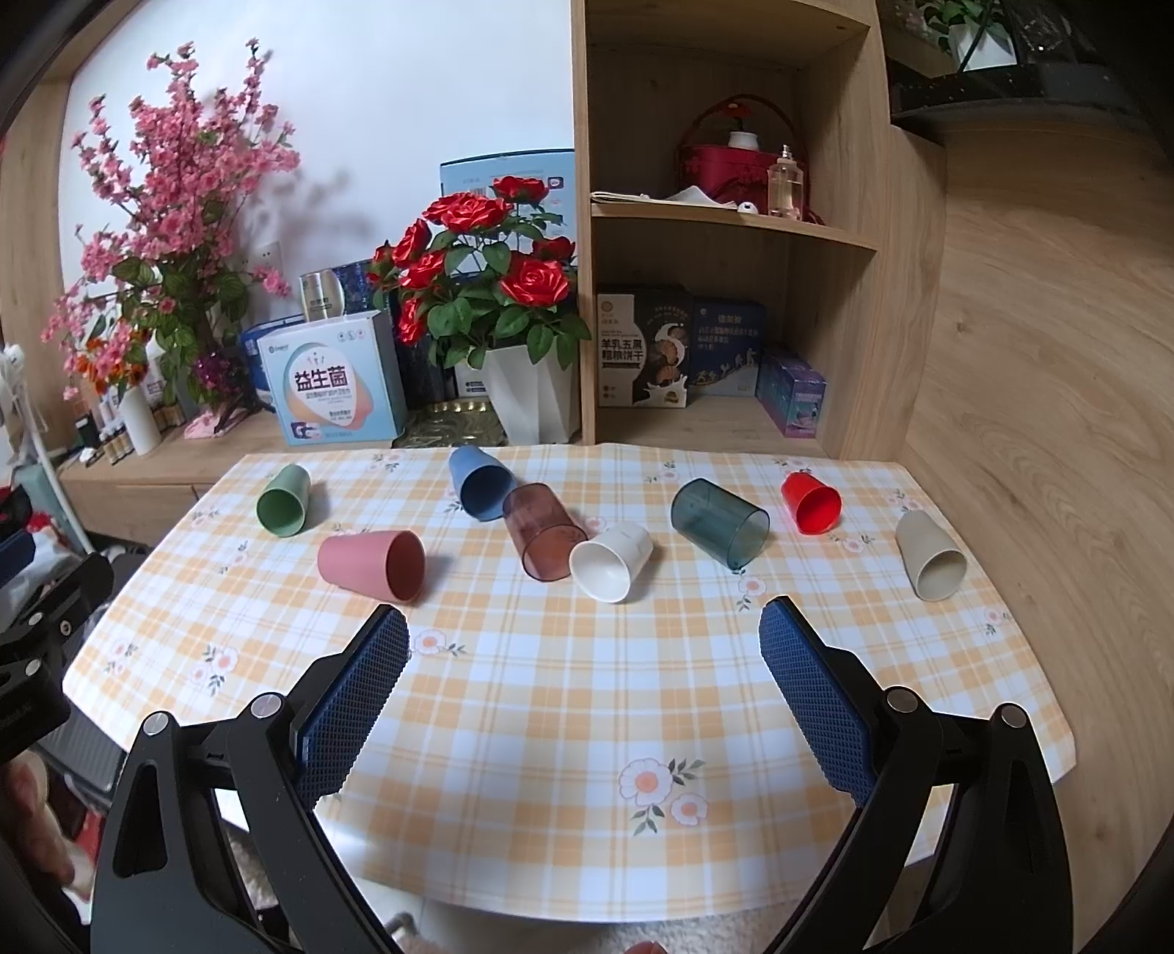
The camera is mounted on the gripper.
(1) Supposing the image were spun a quarter turn four times, would the white cup at pixel (605,564) lie to the right or left of the green cup at pixel (283,508)?
Solution: right
(2) Would choosing the white cup at pixel (605,564) be an error if the request was for whichever of the white cup at pixel (605,564) and the pink cup at pixel (381,564) is further left in the image?
Solution: yes
(3) If the image is rotated 180 degrees, which side of the green cup at pixel (283,508) does the small red cup at pixel (813,505) end up on: right or left?
Solution: left
(4) Suppose the robot is aiming for the pink cup at pixel (381,564) but is positioned above the beige cup at pixel (931,581) by mistake. To fix this, should it move right or left?
Solution: left
